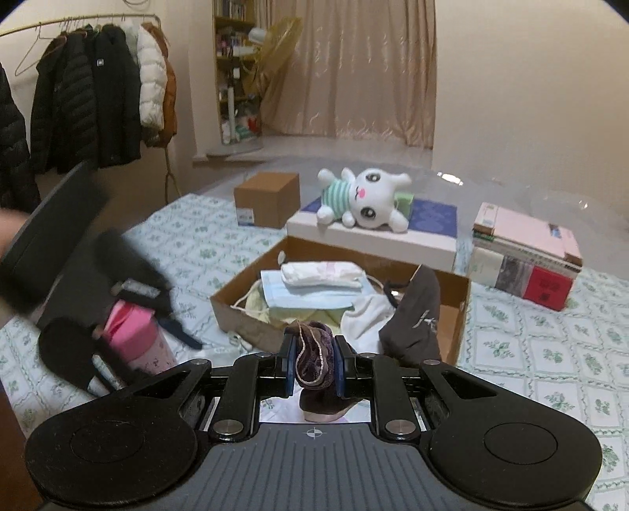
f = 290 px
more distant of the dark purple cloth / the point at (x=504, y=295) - The point at (x=504, y=295).
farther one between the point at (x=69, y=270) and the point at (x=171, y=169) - The point at (x=171, y=169).
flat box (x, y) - (x=374, y=235)
